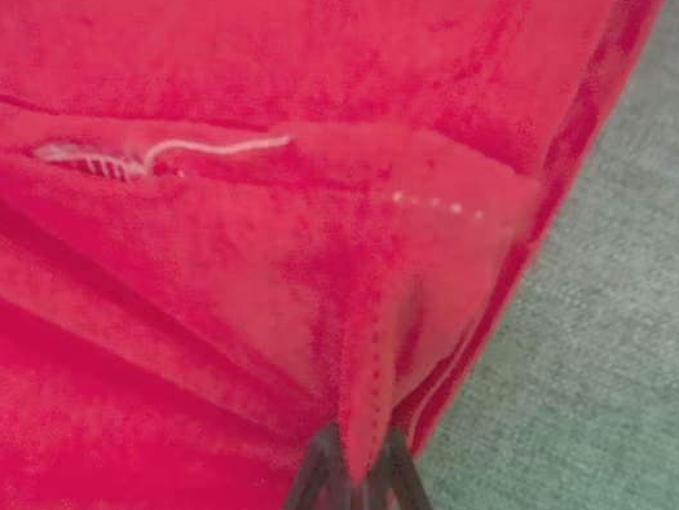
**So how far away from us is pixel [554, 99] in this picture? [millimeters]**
94mm

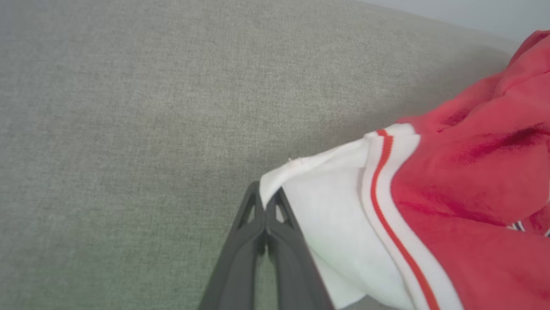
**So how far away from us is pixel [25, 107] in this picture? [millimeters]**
166mm

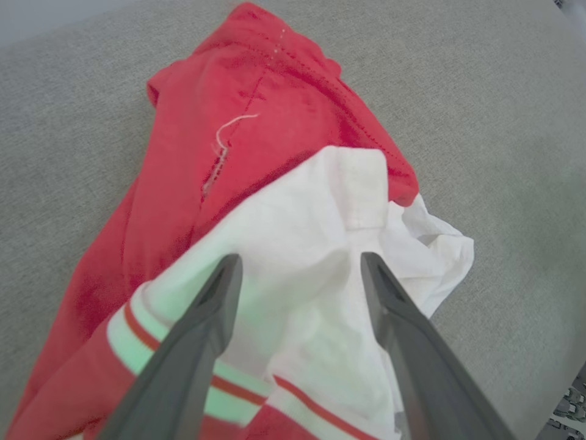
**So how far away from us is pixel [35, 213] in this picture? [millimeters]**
180mm

